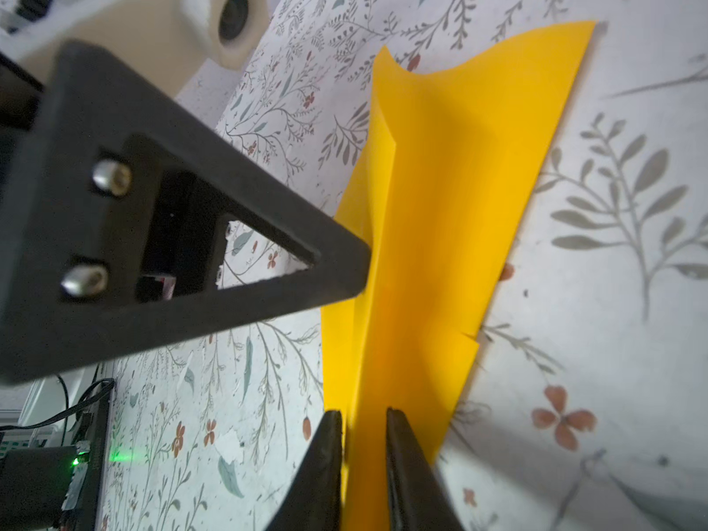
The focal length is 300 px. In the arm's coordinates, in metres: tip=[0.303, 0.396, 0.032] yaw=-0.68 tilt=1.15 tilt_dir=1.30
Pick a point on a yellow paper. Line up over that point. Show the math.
Yellow paper: pixel (463, 126)
Where the gripper would land: (362, 427)
Error right in the picture ~ 0.052 m
Error up in the picture ~ 0.087 m
Picture right, in the arm's axes = (cos(yaw), sin(yaw)) = (cos(-0.68), sin(-0.68)) = (0.778, -0.629)
Picture up, in the arm's axes = (-sin(yaw), cos(yaw)) = (0.629, 0.778)
Move = error right * picture right + error up * picture up = 0.052 * (0.778, -0.629) + 0.087 * (0.629, 0.778) = (0.095, 0.035) m
Target = tip + move = (0.303, 0.396) + (0.095, 0.035) = (0.398, 0.431) m
Distance to move = sqrt(0.095**2 + 0.035**2) = 0.101 m
Already lined up (within 0.02 m)? 0.101 >= 0.02, so no
